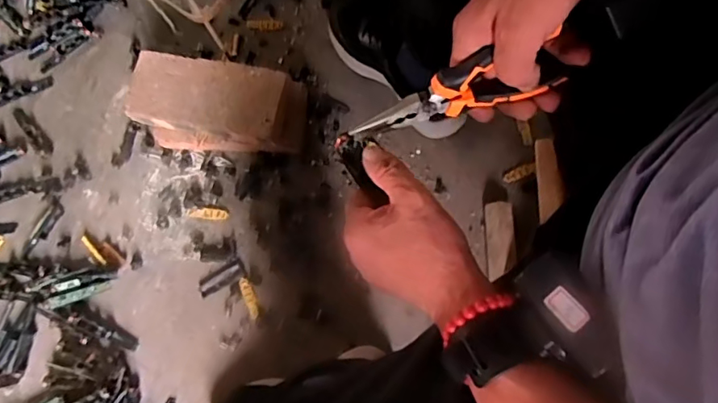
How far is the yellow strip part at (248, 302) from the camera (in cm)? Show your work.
Edge pixels: (242, 277), (257, 317)
Real span ≈ 6.5 cm
Span in pixels = √((257 − 242)² + (317 − 277)²) = 43 px
Focal length ≈ 540 px
Distance from the camera = focal length × real span / span in pixels = 540 × 6.5 / 43 = 81.6 cm
